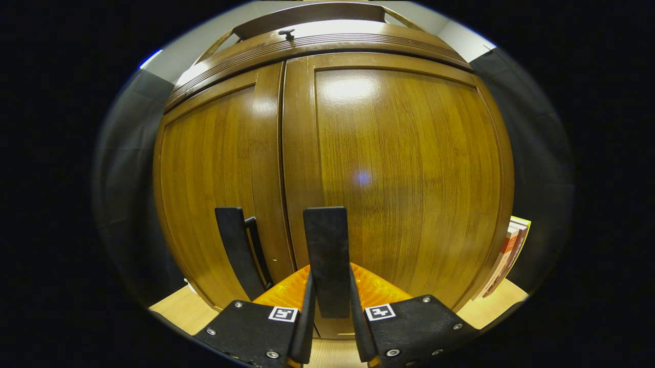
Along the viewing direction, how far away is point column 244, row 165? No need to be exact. Approx. 6 inches.
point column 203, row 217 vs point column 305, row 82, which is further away Point column 203, row 217.
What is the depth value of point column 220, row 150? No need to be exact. Approx. 6 inches.
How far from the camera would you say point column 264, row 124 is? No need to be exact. Approx. 6 inches.
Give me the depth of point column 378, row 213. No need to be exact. Approx. 6 inches.
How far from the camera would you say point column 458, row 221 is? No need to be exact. Approx. 5 inches.
